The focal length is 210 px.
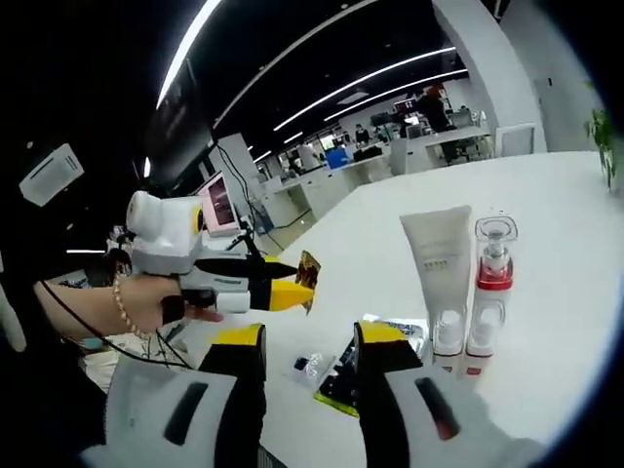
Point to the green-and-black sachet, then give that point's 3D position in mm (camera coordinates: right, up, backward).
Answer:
[342,380], at (44, -193, -221)

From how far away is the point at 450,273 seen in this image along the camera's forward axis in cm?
14.4

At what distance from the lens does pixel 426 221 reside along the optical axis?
143mm

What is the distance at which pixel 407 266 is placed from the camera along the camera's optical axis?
38.2cm

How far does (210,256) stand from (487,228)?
0.274 metres

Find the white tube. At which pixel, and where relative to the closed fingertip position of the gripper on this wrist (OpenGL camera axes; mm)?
[441, 283], offset (104, 13, -23)

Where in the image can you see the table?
[556,253]

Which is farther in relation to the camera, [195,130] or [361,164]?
[361,164]

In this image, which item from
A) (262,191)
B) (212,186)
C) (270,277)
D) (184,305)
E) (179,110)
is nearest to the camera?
(184,305)

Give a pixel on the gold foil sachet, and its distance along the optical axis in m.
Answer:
(310, 276), 0.222 m

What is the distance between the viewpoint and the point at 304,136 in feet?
16.184

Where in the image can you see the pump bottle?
(489, 292)

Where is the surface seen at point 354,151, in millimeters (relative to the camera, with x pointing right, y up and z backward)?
(663, 1233, -2843)

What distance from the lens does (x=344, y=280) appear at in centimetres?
44.2

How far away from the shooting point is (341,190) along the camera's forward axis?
274.8cm

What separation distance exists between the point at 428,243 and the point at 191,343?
577 millimetres

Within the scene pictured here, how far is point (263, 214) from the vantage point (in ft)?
13.076

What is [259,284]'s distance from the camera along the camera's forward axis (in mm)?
189

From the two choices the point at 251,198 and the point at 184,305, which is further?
the point at 251,198

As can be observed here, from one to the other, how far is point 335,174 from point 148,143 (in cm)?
230.2

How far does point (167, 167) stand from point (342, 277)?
84.5 cm

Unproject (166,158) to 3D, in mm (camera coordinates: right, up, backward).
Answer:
(-619, 329, -687)
